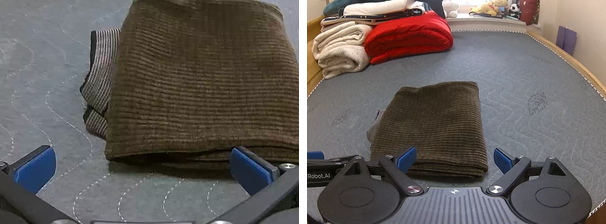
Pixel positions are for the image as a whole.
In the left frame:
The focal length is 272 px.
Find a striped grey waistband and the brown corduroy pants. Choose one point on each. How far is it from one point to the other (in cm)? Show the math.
Striped grey waistband: pixel (100, 73), depth: about 30.0 cm
Brown corduroy pants: pixel (207, 77), depth: about 31.7 cm
Gap across the image: about 12.3 cm
Depth gap = 31.7 - 30.0 = 1.7 cm
Straight-line distance = sqrt(gap across the image^2 + depth gap^2) = sqrt(12.3^2 + 1.7^2) = 12.4 cm
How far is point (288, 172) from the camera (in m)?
0.088
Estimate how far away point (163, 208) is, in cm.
23.8
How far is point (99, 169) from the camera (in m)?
0.259
